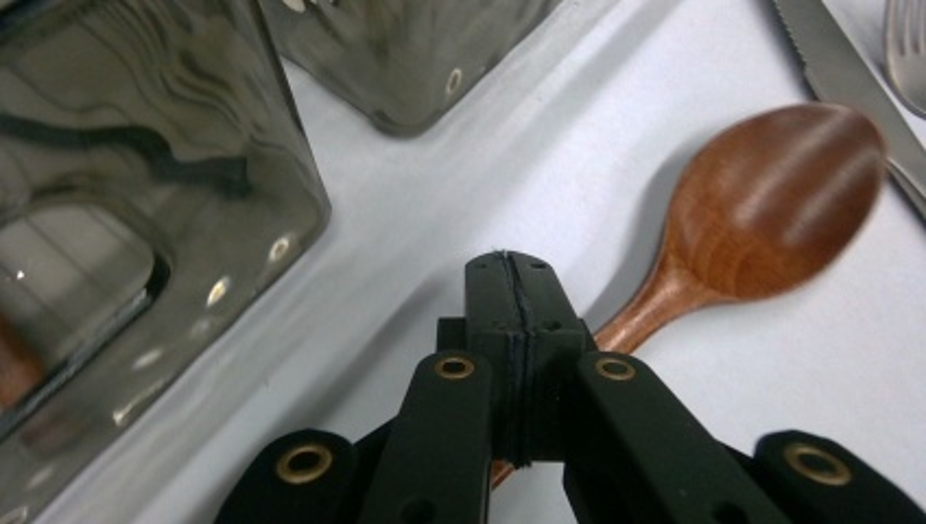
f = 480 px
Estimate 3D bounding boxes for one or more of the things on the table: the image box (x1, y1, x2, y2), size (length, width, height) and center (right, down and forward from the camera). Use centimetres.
1. brown wooden spoon: [594, 103, 887, 354], [9.0, 4.0, 1.8], [6.9, -0.8, 11.9] cm

